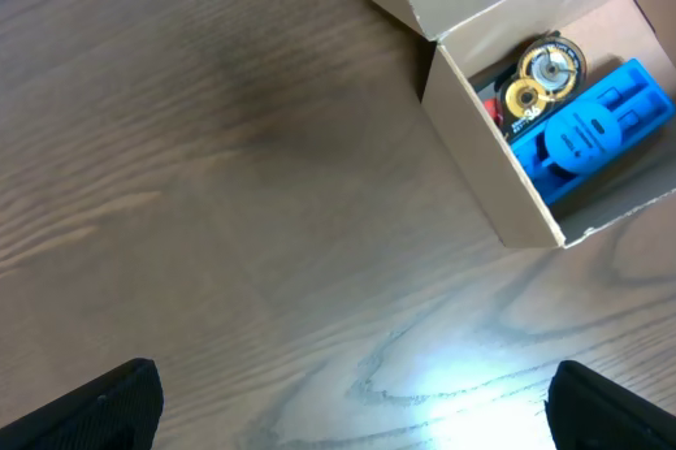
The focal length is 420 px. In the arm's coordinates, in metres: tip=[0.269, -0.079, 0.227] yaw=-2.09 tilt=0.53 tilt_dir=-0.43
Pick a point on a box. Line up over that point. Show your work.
Box: pixel (494, 167)
Going straight down, the gripper lands at: (363, 301)
Error right in the picture: about 0.081 m
Error up in the picture: about 0.089 m
Picture right, in the arm's axes = (cos(yaw), sin(yaw)) = (cos(-2.09), sin(-2.09)) = (-0.496, -0.868)
Picture up, in the arm's axes = (-sin(yaw), cos(yaw)) = (0.868, -0.496)
Move = error right * picture right + error up * picture up = 0.081 * (-0.496, -0.868) + 0.089 * (0.868, -0.496) = (0.037, -0.114) m
New position = tip + move = (0.269, -0.079) + (0.037, -0.114) = (0.306, -0.193) m
Distance to move = sqrt(0.037^2 + (-0.114)^2) = 0.120 m
Lined up before the move (within 0.02 m)? 0.120 >= 0.02, so no
